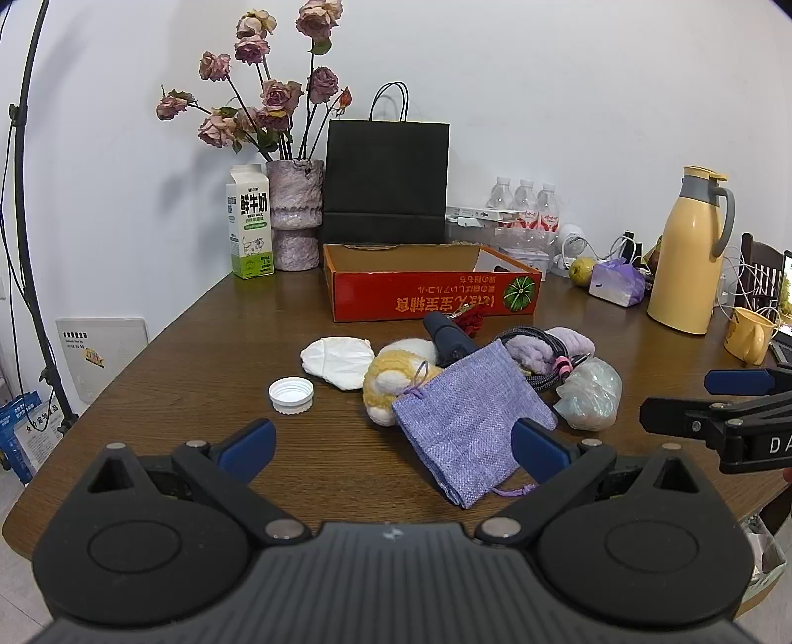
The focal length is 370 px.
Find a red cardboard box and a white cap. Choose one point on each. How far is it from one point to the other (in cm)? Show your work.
Red cardboard box: pixel (408, 280), depth ≈ 50.5 cm
White cap: pixel (290, 394), depth ≈ 31.7 cm
Gap in the image plane ≈ 16.8 cm
Depth gap = 50.5 − 31.7 = 18.8 cm
Straight-line distance = √(gap in the image plane² + depth gap²) = √(16.8² + 18.8²) = 25.2 cm
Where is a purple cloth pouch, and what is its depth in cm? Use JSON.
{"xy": [458, 421], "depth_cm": 25.5}
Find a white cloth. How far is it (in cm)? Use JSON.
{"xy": [339, 360], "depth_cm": 38.3}
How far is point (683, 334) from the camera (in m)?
0.532
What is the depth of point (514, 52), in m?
0.692
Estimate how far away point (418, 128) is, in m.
0.673
